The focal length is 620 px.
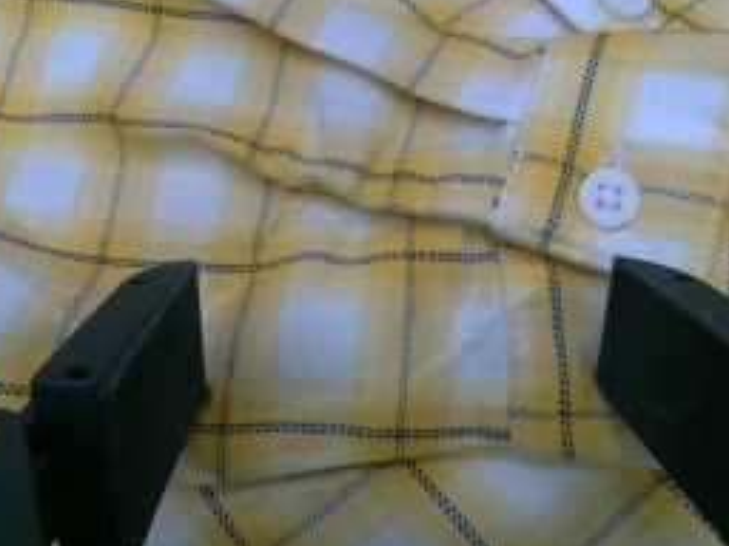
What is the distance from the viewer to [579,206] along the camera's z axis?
11.7 centimetres

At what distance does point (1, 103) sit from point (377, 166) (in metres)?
0.084

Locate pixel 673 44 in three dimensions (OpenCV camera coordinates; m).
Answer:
(0.060, -0.044, 0.121)

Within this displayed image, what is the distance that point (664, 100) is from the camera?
0.119 meters

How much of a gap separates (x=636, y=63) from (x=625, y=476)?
7.7cm

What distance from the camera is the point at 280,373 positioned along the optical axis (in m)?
0.111

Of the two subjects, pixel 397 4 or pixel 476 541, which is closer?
pixel 476 541

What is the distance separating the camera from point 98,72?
0.131 metres

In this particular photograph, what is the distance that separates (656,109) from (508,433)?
0.067 m

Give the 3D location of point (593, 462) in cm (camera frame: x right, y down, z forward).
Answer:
(3.8, 3.2, 10.5)

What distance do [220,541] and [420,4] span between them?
114mm

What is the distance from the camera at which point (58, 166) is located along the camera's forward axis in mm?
125

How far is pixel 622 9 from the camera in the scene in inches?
4.98

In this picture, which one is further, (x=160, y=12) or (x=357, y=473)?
(x=160, y=12)

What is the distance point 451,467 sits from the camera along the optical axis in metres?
0.106

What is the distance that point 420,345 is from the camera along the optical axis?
0.367ft

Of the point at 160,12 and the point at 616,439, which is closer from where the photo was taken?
the point at 616,439

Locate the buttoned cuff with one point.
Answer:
(630,149)
